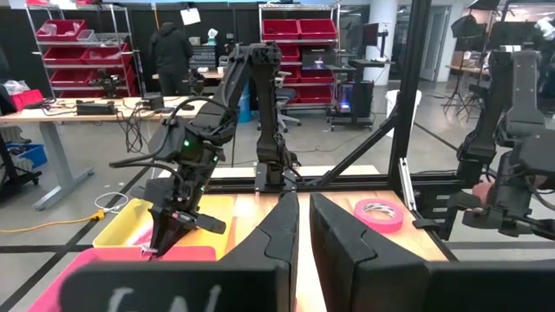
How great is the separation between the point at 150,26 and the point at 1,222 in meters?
2.993

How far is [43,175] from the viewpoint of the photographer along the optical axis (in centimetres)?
286.4

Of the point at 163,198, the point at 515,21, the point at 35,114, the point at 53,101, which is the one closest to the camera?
the point at 163,198

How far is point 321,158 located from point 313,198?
3.034 m

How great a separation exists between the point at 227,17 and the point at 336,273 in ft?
14.418

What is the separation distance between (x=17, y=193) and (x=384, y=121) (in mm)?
3223

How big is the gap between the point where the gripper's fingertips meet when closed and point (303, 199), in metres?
0.704

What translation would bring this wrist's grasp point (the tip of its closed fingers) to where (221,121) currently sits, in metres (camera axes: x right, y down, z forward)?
(-0.117, -0.087, 0.408)

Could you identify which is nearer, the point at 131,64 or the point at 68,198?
the point at 68,198

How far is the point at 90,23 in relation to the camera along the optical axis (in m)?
3.813

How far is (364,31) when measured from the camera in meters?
3.579

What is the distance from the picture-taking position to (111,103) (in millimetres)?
2155

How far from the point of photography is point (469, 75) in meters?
4.629

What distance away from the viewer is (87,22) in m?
3.803

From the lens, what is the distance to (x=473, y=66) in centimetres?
452.8

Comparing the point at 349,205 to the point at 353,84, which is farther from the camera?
the point at 353,84

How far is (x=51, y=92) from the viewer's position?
3876mm

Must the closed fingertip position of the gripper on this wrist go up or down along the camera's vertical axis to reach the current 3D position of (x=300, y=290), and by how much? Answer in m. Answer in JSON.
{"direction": "down", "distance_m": 0.224}

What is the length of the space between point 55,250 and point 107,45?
294.7 centimetres

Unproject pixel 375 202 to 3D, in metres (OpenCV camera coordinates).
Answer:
(0.260, 0.118, 0.757)

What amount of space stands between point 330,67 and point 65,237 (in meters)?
3.307

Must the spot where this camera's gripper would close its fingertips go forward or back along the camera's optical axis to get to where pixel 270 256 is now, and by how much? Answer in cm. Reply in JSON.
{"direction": "back", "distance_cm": 4.9}

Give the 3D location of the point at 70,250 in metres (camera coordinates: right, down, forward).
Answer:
(-1.411, 0.622, 1.873)

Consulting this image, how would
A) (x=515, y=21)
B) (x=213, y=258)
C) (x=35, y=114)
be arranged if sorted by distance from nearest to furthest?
(x=213, y=258), (x=35, y=114), (x=515, y=21)

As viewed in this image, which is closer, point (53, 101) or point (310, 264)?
point (310, 264)

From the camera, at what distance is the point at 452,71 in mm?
4950

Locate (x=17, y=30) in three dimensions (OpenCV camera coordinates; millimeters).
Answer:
(-3467, -1694, 3686)
